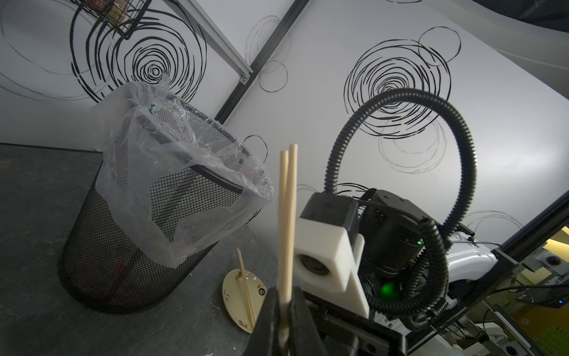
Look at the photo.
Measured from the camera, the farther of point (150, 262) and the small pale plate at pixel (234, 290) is the small pale plate at pixel (234, 290).
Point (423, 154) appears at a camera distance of sixty-six centimetres.
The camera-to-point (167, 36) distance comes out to fifty centimetres.
